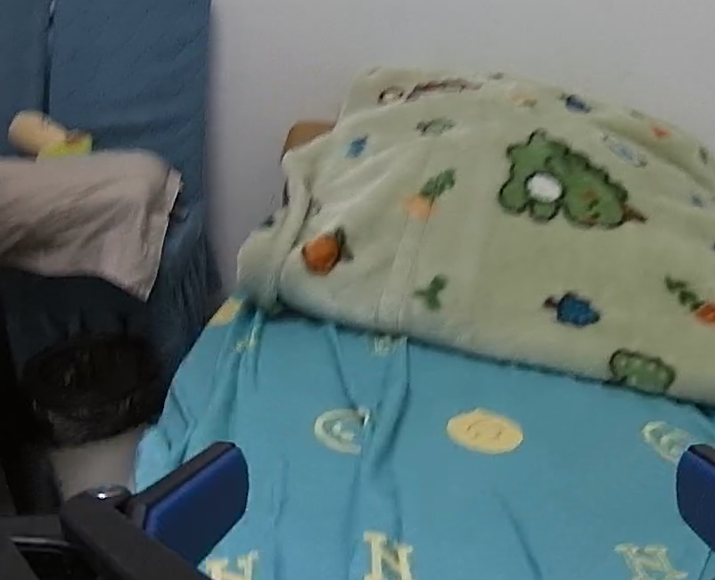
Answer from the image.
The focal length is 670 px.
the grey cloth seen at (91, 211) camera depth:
88.8 cm
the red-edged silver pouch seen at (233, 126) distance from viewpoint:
Not in frame
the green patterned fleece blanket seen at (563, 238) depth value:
73.6 cm
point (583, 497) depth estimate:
47.9 cm
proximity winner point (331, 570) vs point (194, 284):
Point (331, 570)
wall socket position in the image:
Can't see any wall socket
